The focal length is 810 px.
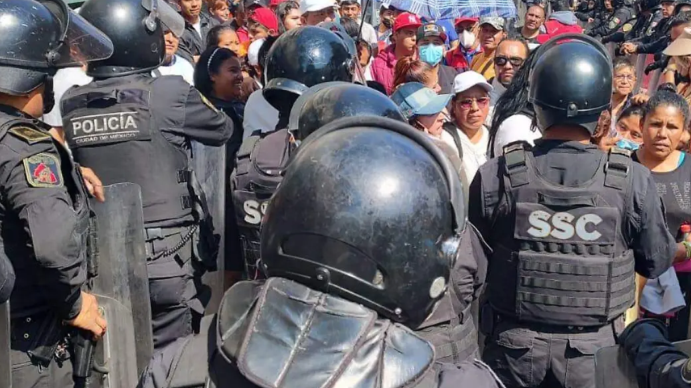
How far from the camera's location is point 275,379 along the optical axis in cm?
147

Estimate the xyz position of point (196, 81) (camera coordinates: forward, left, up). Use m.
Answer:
(5.32, 0.96, 0.73)

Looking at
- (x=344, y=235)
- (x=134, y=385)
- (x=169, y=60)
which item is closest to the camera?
(x=344, y=235)

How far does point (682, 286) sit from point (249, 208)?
7.73ft

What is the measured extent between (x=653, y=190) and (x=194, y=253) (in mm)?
2345

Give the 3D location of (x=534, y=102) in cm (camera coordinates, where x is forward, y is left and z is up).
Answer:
(335, -79, 38)

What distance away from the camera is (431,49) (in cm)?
747

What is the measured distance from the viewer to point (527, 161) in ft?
10.6

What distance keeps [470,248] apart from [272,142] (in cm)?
110

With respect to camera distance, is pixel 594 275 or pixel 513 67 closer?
pixel 594 275

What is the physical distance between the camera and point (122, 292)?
12.4 ft

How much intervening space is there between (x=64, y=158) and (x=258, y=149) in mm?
861

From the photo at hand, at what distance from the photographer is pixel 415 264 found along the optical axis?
1624 mm

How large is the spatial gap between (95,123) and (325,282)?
2.77 m

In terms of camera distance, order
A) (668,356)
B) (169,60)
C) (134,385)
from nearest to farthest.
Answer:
(668,356), (134,385), (169,60)

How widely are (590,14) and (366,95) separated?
2070cm

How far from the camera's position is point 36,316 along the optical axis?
313 centimetres

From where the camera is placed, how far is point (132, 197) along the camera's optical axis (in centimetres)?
378

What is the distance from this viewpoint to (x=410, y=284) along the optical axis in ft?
5.32

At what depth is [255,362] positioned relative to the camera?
150 centimetres

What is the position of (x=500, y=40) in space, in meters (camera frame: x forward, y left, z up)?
(7.49, -1.45, 1.44)

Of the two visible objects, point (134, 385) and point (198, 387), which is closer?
point (198, 387)

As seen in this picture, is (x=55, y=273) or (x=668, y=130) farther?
(x=668, y=130)
